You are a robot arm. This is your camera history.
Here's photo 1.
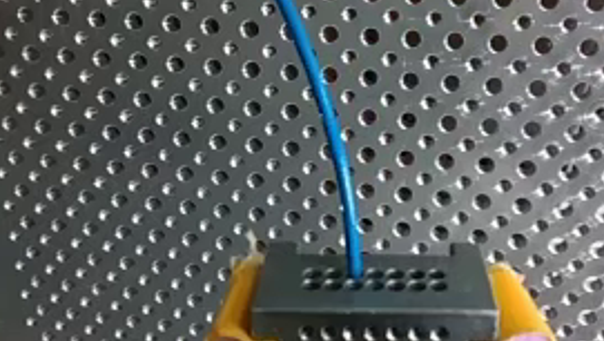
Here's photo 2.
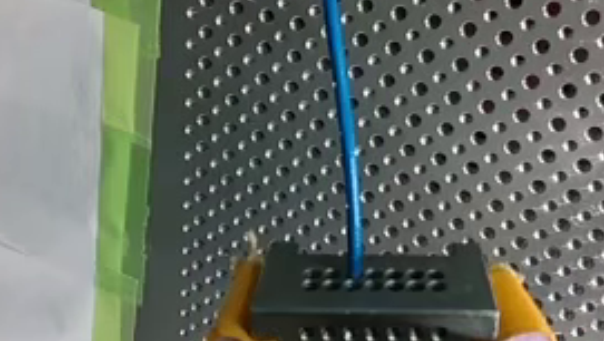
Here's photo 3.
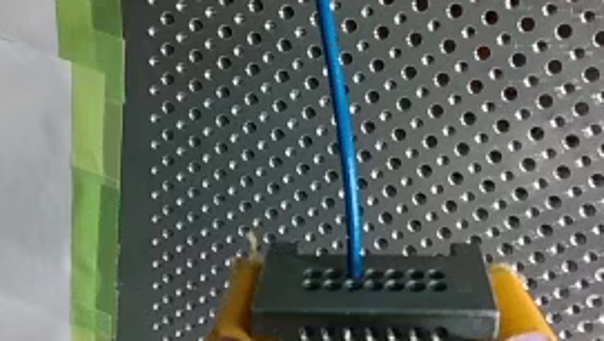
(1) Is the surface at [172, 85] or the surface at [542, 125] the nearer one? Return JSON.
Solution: {"estimate": "surface at [542, 125]"}
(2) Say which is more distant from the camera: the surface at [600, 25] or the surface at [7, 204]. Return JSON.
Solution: {"estimate": "surface at [7, 204]"}
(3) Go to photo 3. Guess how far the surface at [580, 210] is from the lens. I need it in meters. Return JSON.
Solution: {"estimate_m": 0.389}
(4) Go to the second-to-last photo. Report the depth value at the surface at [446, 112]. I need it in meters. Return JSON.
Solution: {"estimate_m": 0.388}
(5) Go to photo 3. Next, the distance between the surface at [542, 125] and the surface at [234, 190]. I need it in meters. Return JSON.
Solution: {"estimate_m": 0.216}
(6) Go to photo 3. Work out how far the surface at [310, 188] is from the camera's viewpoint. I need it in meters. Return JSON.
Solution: {"estimate_m": 0.452}
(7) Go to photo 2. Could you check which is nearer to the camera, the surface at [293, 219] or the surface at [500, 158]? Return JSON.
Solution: {"estimate": "surface at [500, 158]"}
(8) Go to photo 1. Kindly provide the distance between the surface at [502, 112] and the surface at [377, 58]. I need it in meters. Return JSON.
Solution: {"estimate_m": 0.065}
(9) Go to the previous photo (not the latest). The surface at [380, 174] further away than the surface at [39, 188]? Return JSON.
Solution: {"estimate": false}
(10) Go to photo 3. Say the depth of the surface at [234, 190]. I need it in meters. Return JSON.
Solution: {"estimate_m": 0.480}
